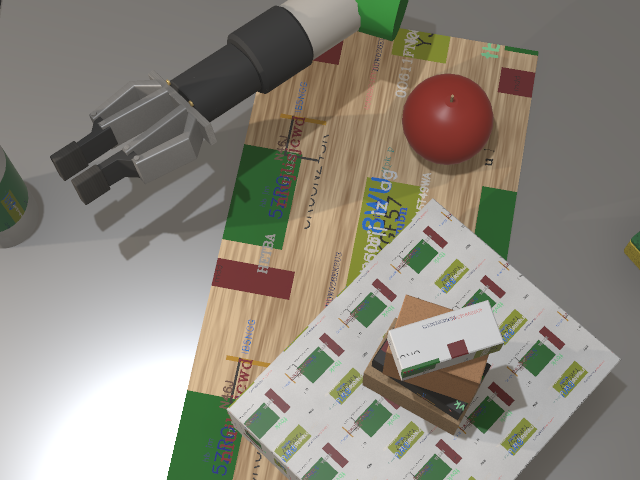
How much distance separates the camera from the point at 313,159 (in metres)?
1.094

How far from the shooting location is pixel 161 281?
1061mm

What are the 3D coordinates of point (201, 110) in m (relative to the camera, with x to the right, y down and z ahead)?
(-0.091, -0.100, 0.953)

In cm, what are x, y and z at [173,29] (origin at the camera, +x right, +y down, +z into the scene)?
(-13.5, -19.4, 113.9)

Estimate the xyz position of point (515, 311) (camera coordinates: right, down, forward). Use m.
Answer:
(0.153, 0.056, 0.967)

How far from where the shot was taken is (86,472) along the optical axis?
1.009 meters

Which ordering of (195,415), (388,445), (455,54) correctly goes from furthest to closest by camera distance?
(455,54)
(195,415)
(388,445)

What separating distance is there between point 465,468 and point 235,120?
38.0 centimetres

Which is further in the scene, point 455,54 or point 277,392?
point 455,54

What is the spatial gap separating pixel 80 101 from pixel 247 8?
0.578ft

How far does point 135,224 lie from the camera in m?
1.078

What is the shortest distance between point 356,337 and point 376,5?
26.4 cm

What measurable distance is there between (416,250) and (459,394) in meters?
0.158

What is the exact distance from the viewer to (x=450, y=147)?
103.7cm

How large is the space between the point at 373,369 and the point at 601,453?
230 mm

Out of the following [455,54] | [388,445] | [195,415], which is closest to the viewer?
[388,445]

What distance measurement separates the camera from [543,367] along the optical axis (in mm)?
952

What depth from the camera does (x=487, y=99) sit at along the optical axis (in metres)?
1.051

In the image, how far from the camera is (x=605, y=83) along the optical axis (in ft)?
3.666

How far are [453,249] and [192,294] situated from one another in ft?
0.756

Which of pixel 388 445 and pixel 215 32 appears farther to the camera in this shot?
pixel 215 32

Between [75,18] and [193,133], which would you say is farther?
[75,18]

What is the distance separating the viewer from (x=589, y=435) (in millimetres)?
1015
